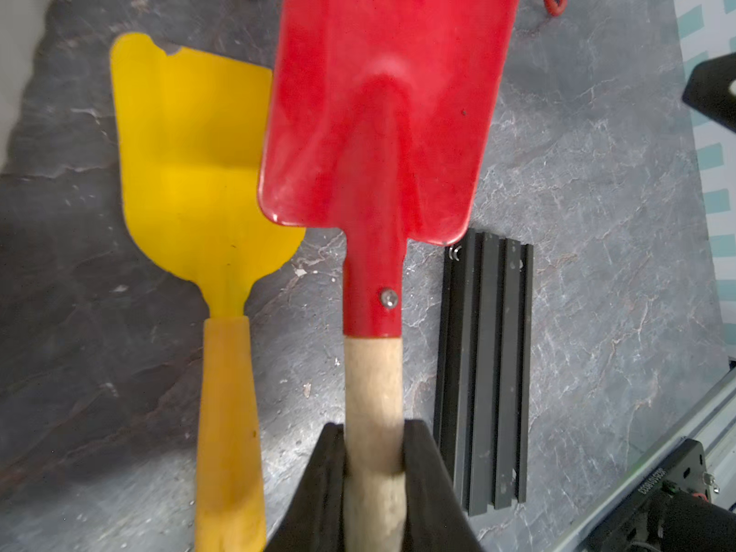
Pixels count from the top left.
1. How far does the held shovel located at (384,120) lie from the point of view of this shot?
3.3 in
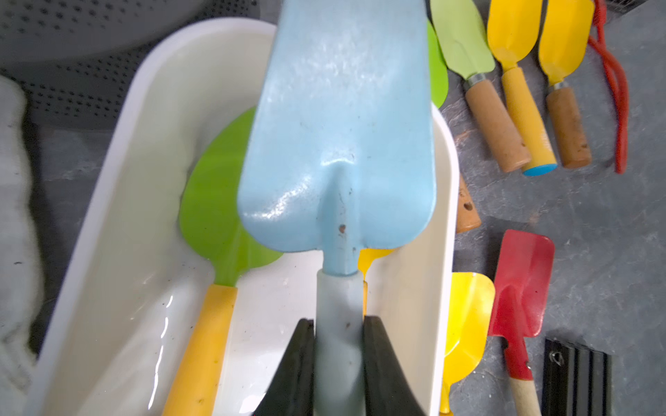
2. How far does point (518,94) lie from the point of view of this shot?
9.1 in
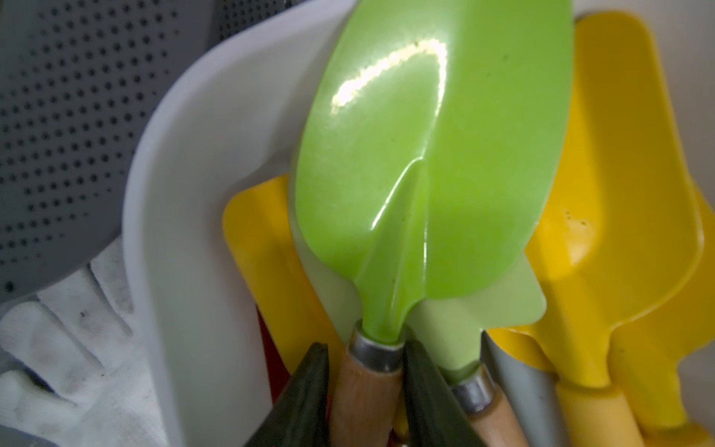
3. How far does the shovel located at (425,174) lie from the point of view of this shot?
2.7 in
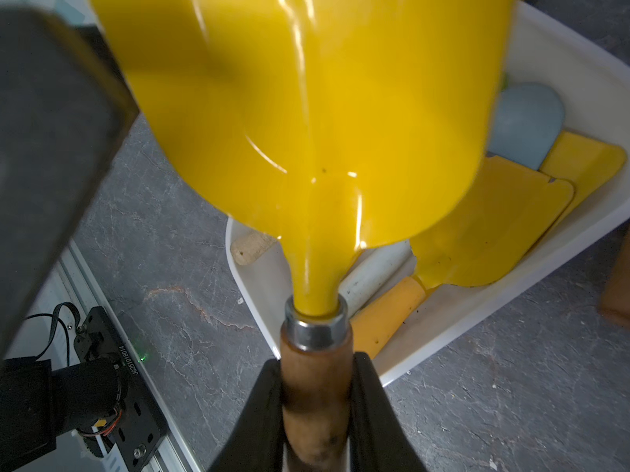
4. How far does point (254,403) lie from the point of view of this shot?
2.9 in
